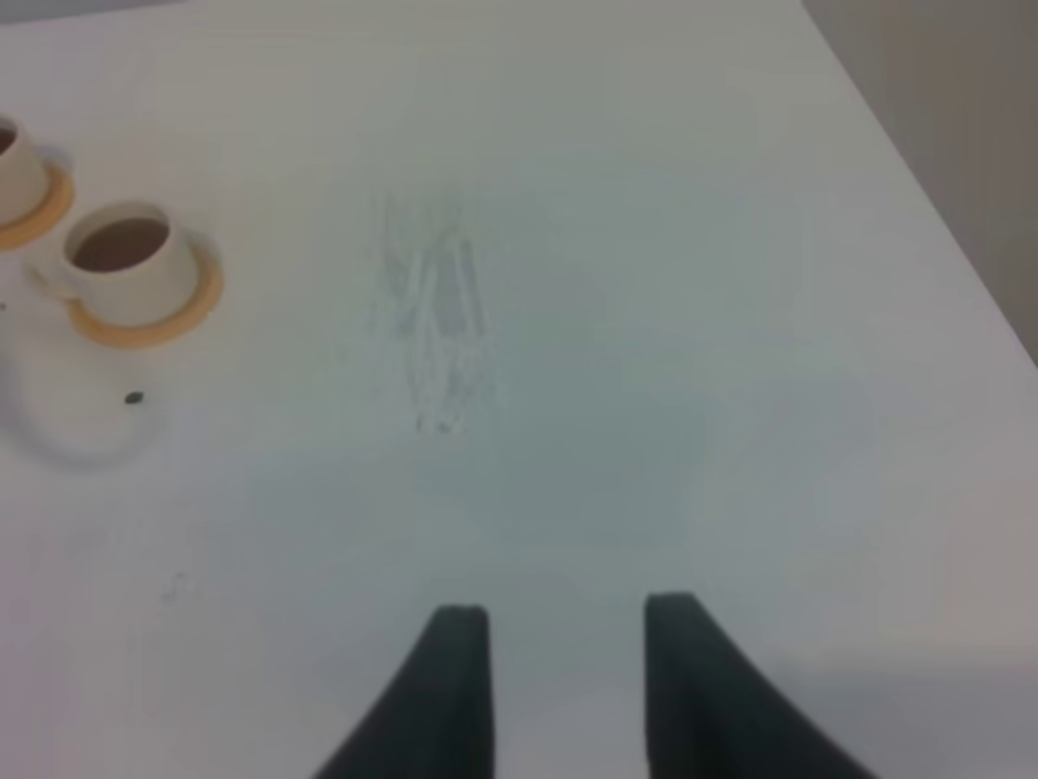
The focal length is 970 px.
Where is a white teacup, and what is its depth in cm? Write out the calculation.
Pixel: (127, 266)
Edge pixels: (80, 221), (162, 319)
Span in the image = sqrt((162 - 80)**2 + (319 - 221)**2) = 128 px
Physical span ~ 5.9 cm
Depth = focal length * physical span / span in the image = 970 * 5.9 / 128 = 44.7 cm
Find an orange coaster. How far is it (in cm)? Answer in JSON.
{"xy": [114, 336], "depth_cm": 47.0}
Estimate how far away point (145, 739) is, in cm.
9.8
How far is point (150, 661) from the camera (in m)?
0.10
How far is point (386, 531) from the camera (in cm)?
40.4
